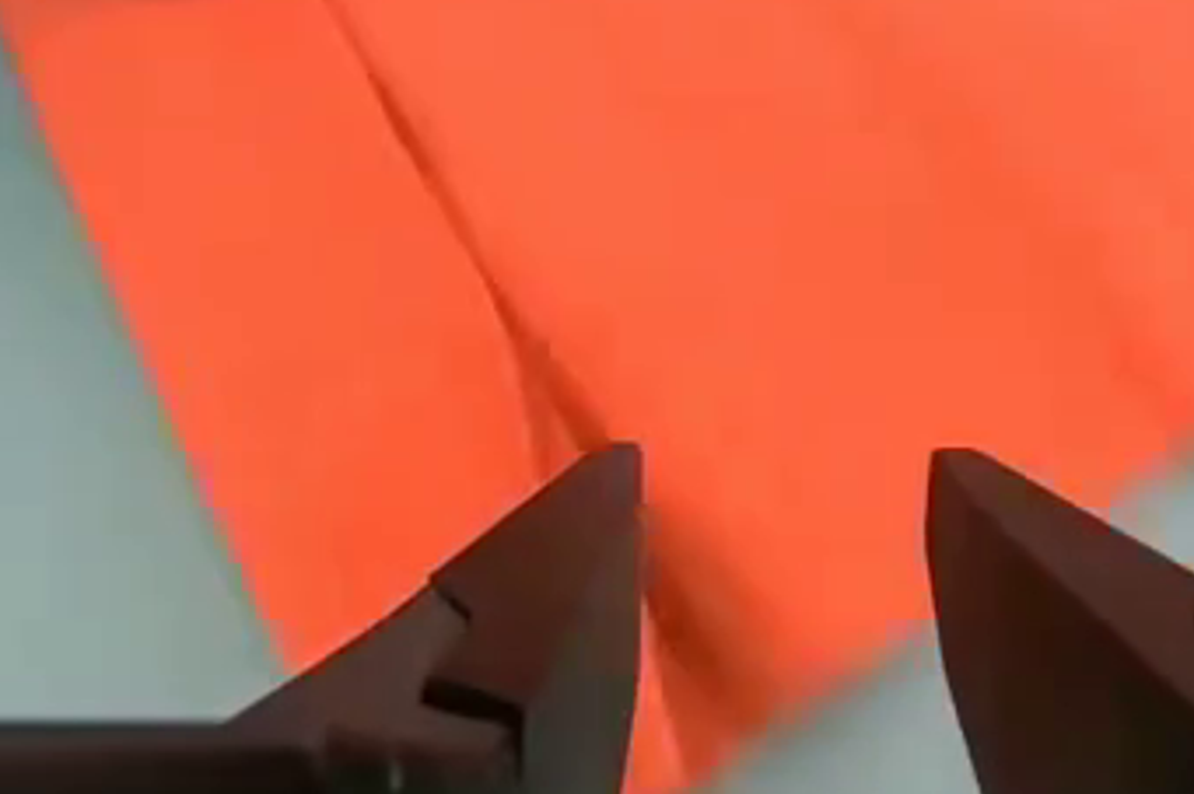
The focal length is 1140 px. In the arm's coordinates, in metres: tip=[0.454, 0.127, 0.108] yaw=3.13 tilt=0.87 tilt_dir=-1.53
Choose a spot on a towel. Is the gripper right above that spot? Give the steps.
Towel: at (947, 124)
Going straight down, the gripper lands at: (762, 690)
Error right in the image ~ 0.044 m
Error up in the image ~ 0.118 m
Image right, in the arm's axes = (cos(yaw), sin(yaw)) = (cos(3.13), sin(3.13)) = (-1.000, 0.012)
Image up, in the arm's axes = (-sin(yaw), cos(yaw)) = (-0.012, -1.000)
Move = error right * image right + error up * image up = 0.044 * (-1.000, 0.012) + 0.118 * (-0.012, -1.000) = (-0.045, -0.117) m
Goal = tip + move = (0.454, 0.127) + (-0.045, -0.117) = (0.409, 0.010) m
Length of the move = sqrt((-0.045)**2 + (-0.117)**2) = 0.125 m
Lined up (within 0.02 m)? 0.125 >= 0.02, so no
